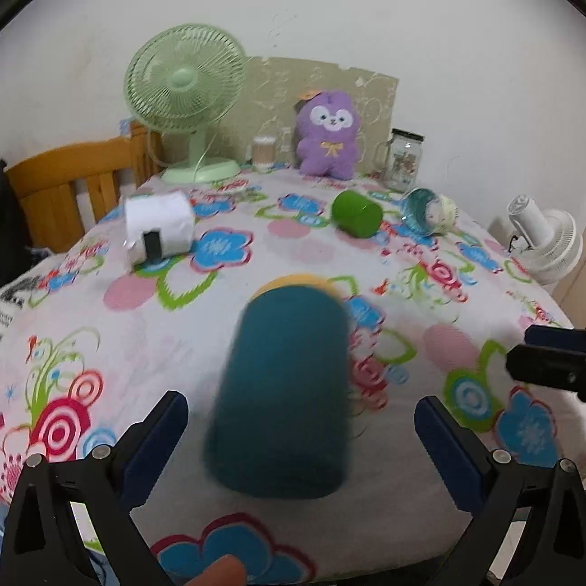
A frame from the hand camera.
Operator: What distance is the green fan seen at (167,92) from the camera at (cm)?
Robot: I'd say 30.6 cm.
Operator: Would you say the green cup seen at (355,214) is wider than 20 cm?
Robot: Nope.
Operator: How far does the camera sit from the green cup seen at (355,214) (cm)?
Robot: The green cup seen at (355,214) sits about 30.9 cm away.
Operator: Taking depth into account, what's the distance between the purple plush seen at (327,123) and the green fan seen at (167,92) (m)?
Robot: I get 0.331 m.
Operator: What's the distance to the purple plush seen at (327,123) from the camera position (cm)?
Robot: 48.3 cm or so.
